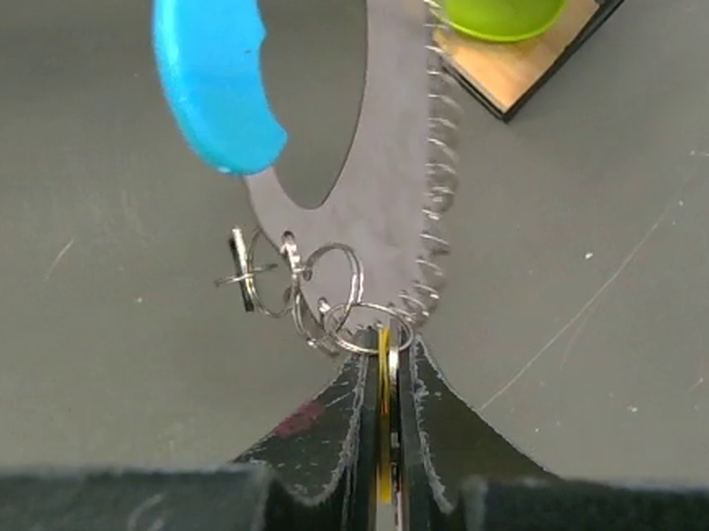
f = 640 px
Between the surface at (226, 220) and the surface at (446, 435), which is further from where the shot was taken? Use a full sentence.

Comparing how far the surface at (446, 435) and the surface at (226, 220) are from the camera, the farther is the surface at (226, 220).

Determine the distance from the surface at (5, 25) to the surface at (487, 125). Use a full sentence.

distance from the surface at (5, 25) to the surface at (487, 125) is roughly 0.328 m

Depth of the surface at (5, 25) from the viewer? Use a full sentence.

Relative to the camera, the surface at (5, 25) sits at a depth of 0.418 m.

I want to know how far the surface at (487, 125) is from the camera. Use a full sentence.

Along the camera's viewing axis, the surface at (487, 125) is 0.478 m out.

